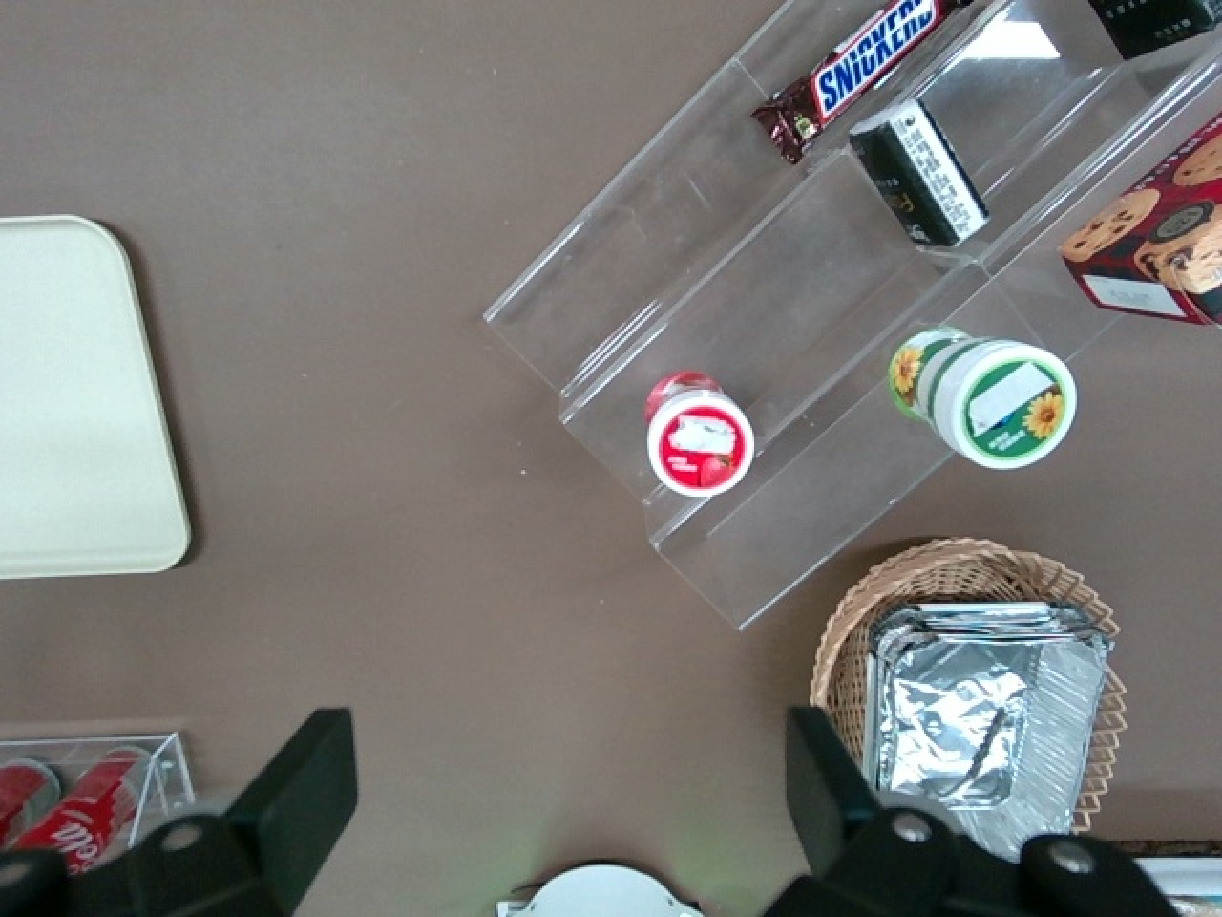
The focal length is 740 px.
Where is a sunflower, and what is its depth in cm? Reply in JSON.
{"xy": [1045, 415], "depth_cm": 31.5}
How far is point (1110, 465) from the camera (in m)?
0.565
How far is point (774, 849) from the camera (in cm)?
66.7
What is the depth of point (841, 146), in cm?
49.8
